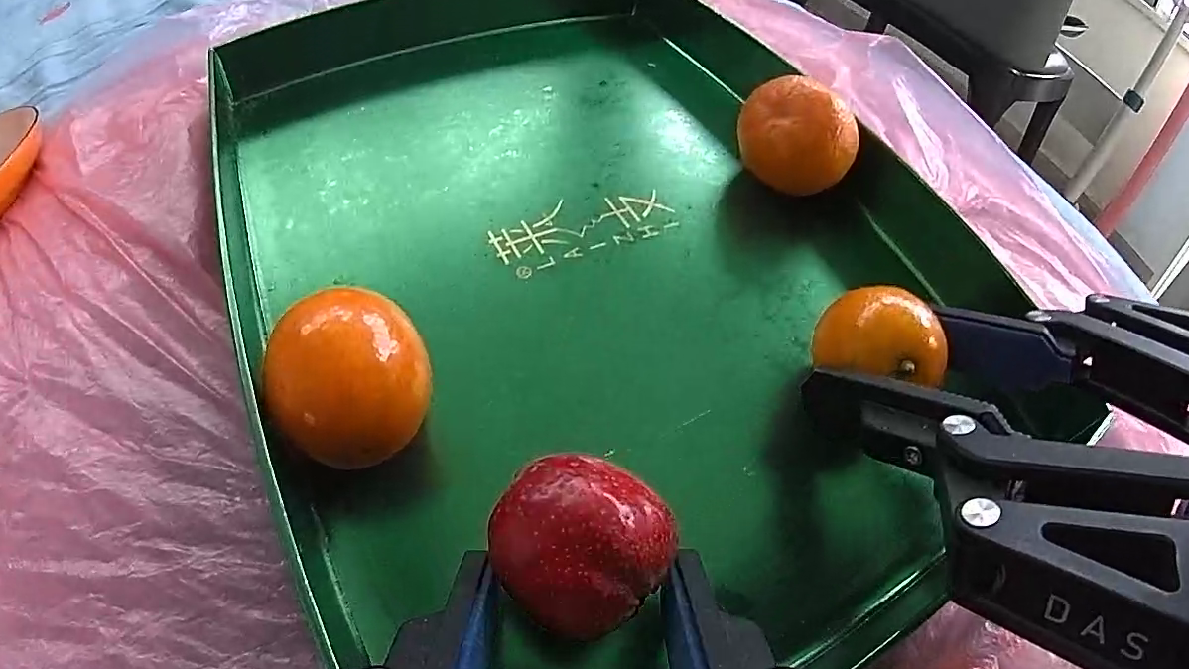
Q: Based on this photo, what's the distance between the loose orange at (345, 377) and the green tray at (471, 160)?
A: 24cm
B: 12cm
A: B
Q: Do you think the green tray at (471, 160) or the red apple at (582, 557) is closer to the camera?
A: the red apple
B: the green tray
A: A
Q: open gripper how much for the red apple at (582, 557)?
A: 3cm
B: 5cm
A: A
Q: Report the depth value at the loose orange at (345, 377).
A: 80cm
B: 23cm
C: 43cm
D: 12cm
A: D
